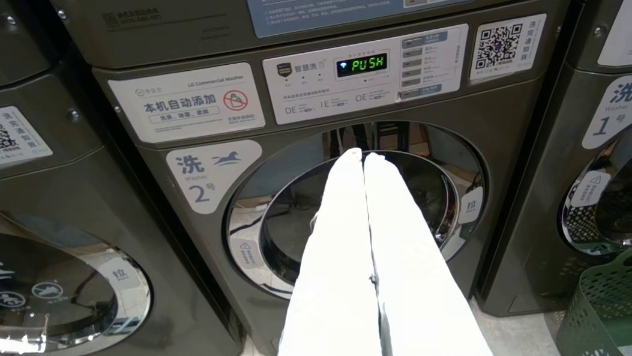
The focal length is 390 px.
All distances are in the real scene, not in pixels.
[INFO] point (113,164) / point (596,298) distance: 120 cm
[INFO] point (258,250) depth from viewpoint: 78 cm
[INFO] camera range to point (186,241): 84 cm
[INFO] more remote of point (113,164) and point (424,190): point (424,190)
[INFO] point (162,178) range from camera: 65 cm
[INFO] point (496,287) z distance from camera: 107 cm
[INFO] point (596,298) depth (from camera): 102 cm
